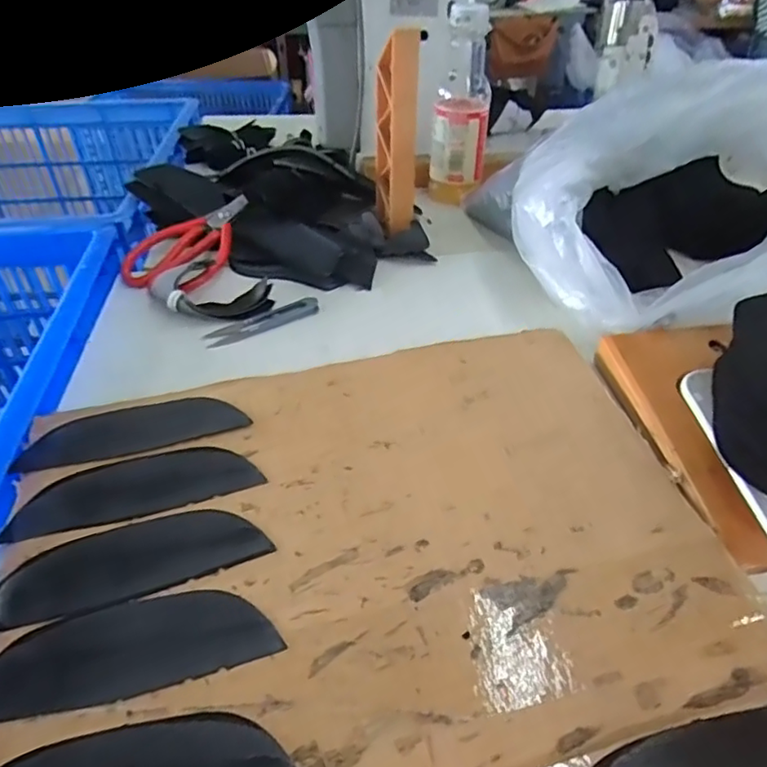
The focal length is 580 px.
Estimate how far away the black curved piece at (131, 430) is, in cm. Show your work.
Edges: (13, 463), (249, 418)
True span ≈ 16.3 cm
Span in the image = √((249 - 13)² + (463 - 418)²) = 240 px
Depth = focal length · true span / span in the image = 580 · 16.3 / 240 = 39.4 cm
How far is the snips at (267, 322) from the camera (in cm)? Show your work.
Edges: (209, 344), (319, 304)
True span ≈ 10.2 cm
Span in the image = √((319 - 209)² + (344 - 304)²) = 117 px
Depth = focal length · true span / span in the image = 580 · 10.2 / 117 = 50.6 cm
